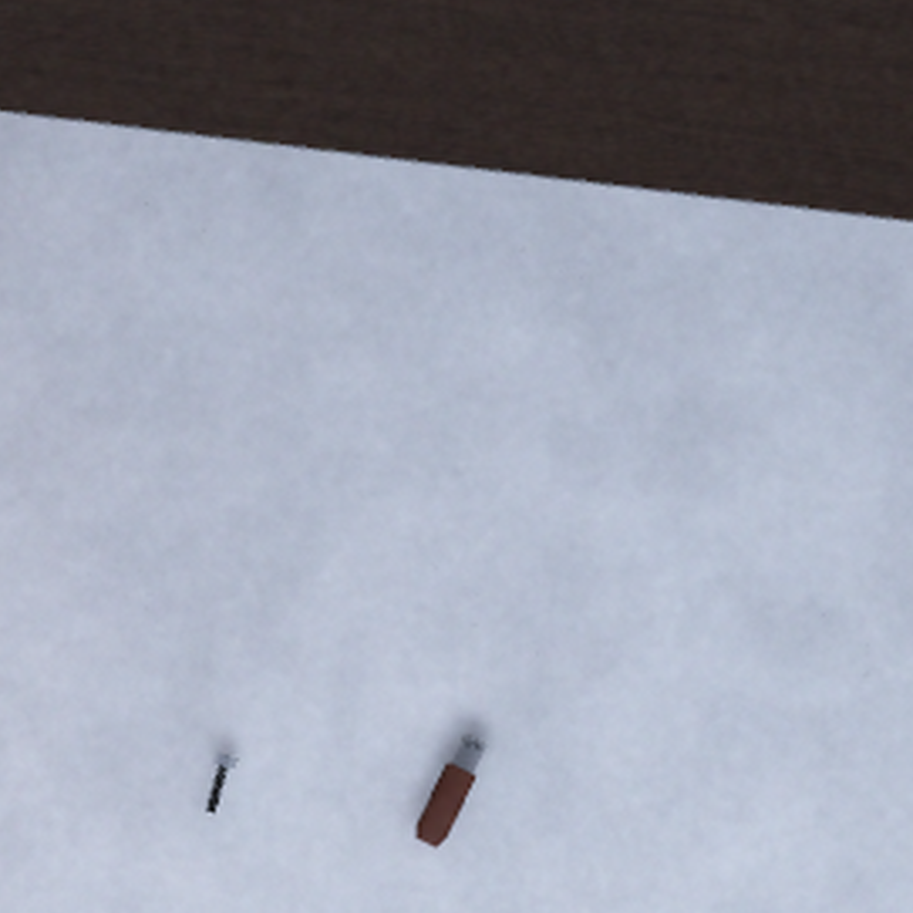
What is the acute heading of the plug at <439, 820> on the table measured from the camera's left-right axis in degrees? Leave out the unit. 64
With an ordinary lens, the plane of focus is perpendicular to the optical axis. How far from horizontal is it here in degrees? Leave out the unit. 11
